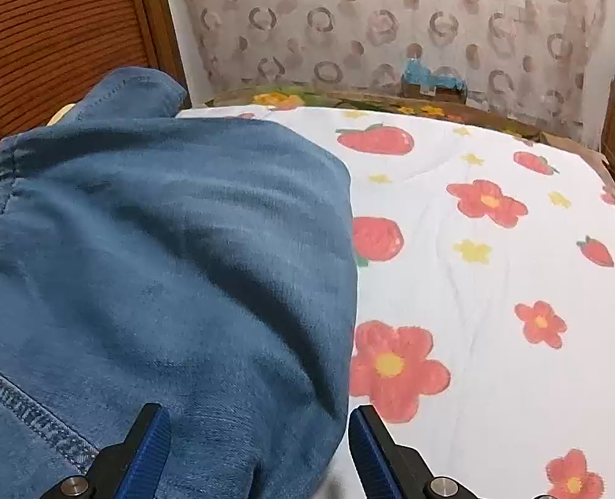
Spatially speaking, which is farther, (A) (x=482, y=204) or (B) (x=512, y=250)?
(A) (x=482, y=204)

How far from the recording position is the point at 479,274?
0.743 ft

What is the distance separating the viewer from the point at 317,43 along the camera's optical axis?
1.855m

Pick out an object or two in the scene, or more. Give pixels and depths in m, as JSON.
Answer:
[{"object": "bed", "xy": [509, 279], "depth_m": 0.224}]

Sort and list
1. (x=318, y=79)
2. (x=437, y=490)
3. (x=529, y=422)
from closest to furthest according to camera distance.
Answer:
1. (x=437, y=490)
2. (x=529, y=422)
3. (x=318, y=79)

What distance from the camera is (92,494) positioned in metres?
0.060

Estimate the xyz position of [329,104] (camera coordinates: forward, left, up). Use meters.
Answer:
(1.334, -0.090, 0.534)

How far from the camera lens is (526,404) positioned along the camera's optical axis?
6.22 inches

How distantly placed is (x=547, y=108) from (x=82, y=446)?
7.252ft

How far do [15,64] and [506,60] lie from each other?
2002mm

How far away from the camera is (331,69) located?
1934mm

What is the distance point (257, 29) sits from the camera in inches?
73.63

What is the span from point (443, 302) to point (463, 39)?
6.352ft

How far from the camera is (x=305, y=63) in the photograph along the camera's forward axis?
1946 mm

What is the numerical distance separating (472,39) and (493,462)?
202.6cm

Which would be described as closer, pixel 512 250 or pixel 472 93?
pixel 512 250

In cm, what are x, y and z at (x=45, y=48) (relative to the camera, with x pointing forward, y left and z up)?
(73.7, 65.4, 57.8)

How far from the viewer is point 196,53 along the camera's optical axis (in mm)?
2044
